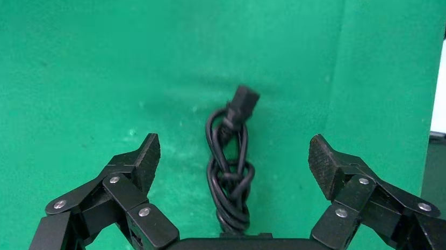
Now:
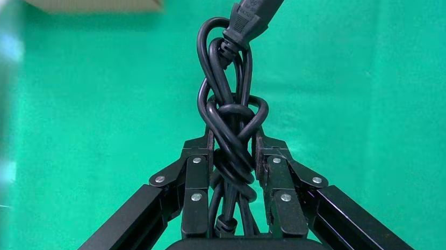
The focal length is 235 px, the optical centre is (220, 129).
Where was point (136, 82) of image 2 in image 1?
[29, 56]
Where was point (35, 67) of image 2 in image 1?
out of view
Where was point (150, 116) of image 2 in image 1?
[47, 103]
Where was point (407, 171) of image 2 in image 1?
hidden
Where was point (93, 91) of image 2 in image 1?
out of view
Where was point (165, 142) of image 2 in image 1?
[64, 140]
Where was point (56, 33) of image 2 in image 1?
out of view
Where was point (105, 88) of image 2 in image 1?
out of view
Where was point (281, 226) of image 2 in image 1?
on the gripper
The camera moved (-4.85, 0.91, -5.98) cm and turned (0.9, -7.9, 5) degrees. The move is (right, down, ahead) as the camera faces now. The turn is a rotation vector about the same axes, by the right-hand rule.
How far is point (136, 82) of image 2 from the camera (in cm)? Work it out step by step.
Match in image 1: (29, 56)
Lens distortion: small
With the camera's turn undone = (29, 56) rotated by (-0.9, 7.9, -5) degrees = (74, 81)
Shift in x = 74 − 136 = -62 px
Pixels from centre = 74 − 220 = -146 px
Depth = (focal length × move right − pixels from centre × move ahead) / shift = (235 × (-4.85) − (-146) × (-5.98)) / (-62) = (-1139.75 − 873.08) / (-62) = -2012.83 / (-62) = 32.5 cm
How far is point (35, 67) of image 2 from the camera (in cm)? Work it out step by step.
Match in image 1: out of view, so can't triangulate
Depth ≈ 33.2 cm
